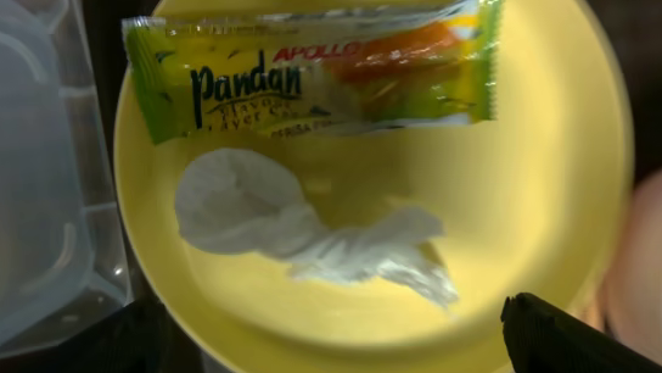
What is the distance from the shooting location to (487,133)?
16.8 cm

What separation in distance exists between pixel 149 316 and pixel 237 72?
91 millimetres

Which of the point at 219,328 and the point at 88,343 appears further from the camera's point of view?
the point at 219,328

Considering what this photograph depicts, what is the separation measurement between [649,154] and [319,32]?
0.519 ft

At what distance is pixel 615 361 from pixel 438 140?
0.379ft

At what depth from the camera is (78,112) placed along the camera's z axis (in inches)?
6.13

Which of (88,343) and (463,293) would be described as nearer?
(88,343)

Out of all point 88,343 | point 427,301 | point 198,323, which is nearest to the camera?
point 88,343

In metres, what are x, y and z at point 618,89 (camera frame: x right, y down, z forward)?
(0.110, -0.037, 0.148)

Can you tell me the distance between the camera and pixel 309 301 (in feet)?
0.539

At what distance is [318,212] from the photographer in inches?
6.47

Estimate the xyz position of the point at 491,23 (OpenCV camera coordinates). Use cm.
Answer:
(6.5, -6.6, 15.7)

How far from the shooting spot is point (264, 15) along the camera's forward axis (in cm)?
15.1

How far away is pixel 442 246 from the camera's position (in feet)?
0.552

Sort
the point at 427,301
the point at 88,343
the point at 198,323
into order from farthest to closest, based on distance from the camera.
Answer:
the point at 427,301
the point at 198,323
the point at 88,343

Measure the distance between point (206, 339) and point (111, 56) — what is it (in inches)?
4.53

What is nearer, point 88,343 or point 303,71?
point 88,343

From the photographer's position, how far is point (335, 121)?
0.525 ft

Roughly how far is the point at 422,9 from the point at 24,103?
0.161 m

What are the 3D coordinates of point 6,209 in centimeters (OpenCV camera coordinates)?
(-12.8, 0.9, 15.5)

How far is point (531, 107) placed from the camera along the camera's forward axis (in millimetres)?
164

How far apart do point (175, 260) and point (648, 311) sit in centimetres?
16.6

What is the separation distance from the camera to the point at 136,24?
0.439 feet
